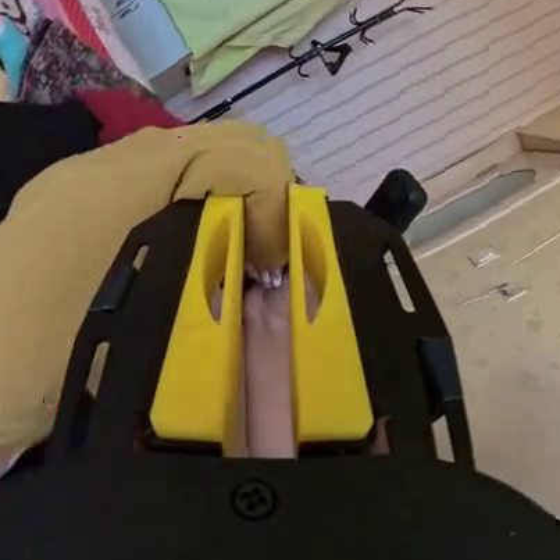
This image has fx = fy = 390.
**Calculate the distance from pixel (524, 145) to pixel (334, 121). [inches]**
approx 52 in

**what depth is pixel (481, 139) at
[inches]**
About 91 in.

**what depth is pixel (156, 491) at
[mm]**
The camera is 54 mm from pixel (156, 491).

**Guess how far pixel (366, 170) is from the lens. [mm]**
Estimated at 2439 mm.

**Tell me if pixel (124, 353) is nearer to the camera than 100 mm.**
Yes.

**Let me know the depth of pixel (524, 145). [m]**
I'd say 2.23 m.

